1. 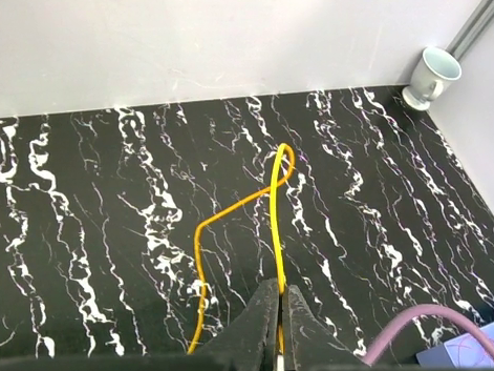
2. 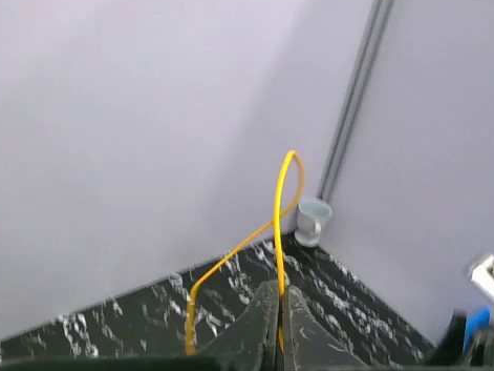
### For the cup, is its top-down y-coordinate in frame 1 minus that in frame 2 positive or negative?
negative

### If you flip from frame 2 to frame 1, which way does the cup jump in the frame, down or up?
up

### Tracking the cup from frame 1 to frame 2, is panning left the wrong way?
no

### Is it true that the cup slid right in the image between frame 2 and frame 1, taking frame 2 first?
yes

